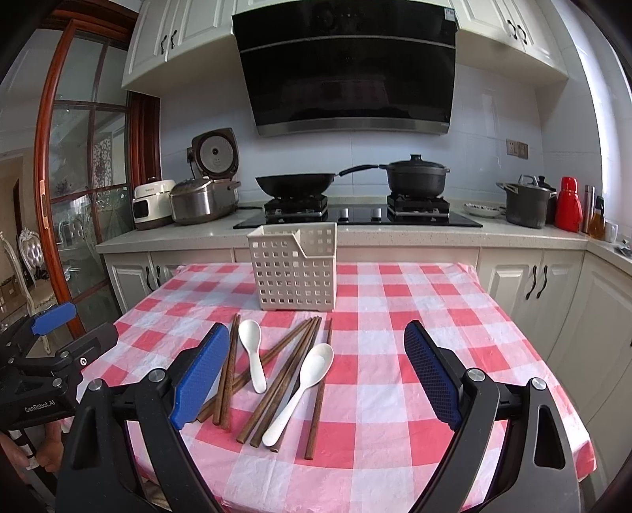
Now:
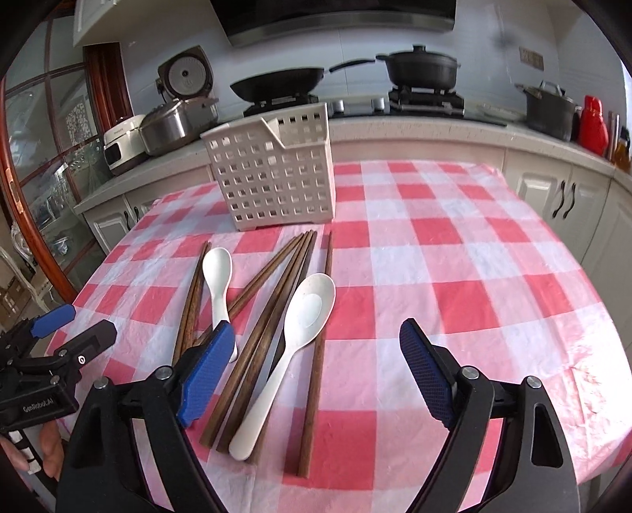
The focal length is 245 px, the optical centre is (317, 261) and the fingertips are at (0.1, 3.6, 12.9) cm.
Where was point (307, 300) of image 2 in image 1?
[315, 359]
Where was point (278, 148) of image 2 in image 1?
[301, 257]
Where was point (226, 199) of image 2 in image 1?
[256, 285]
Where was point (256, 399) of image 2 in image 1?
[279, 414]
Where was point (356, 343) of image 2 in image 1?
[344, 386]
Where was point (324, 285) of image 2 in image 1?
[326, 351]
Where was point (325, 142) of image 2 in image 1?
[333, 257]
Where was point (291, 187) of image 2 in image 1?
[306, 285]
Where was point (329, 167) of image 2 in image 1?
[334, 272]
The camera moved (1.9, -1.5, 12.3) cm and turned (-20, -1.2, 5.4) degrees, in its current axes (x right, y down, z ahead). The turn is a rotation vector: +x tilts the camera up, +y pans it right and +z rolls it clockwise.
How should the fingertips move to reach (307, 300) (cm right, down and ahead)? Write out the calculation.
In image 1: (315, 359)
Lens distortion: too large to triangulate
Estimated depth ≈ 20.0 cm
Right of the camera = (x - centre x) · depth / focal length = (307 - 317) · 20.0 / 245 = -0.8 cm
Down from the camera = (y - centre y) · depth / focal length = (300 - 261) · 20.0 / 245 = 3.2 cm
Offset = (right, down, depth) - fingertips = (-0.8, 3.2, 20.0) - (0.1, 3.6, 12.9) = (-0.9, -0.4, 7.1) cm
Between the fingers? no
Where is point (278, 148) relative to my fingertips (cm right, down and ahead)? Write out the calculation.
In image 1: (301, 257)
Lens distortion: too large to triangulate
Estimated depth ≈ 25.0 cm
Right of the camera ≈ -4.4 cm
Down from the camera ≈ -12.5 cm
Offset = (right, down, depth) - fingertips = (-4.4, -12.5, 25.0) - (0.1, 3.6, 12.9) = (-4.5, -16.1, 12.1) cm
Between the fingers? no
